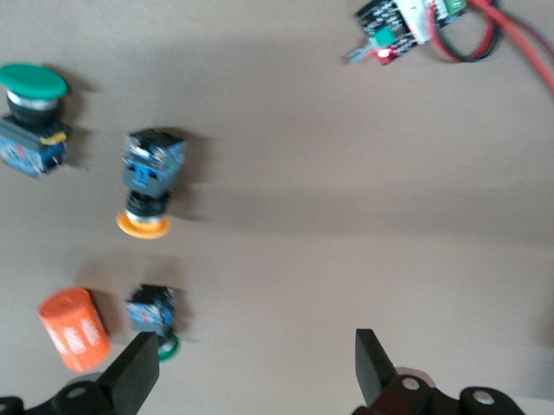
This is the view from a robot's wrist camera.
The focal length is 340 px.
The camera is separated from the orange cylinder near <74, 330> by 0.34 meters.
The spot at pixel <96, 256> appears at a camera distance of 0.34 meters.
The range from the camera to the spot at pixel <261, 194> is 0.27 meters.
In camera coordinates, the spot at pixel <335, 45> has a depth of 0.21 meters.
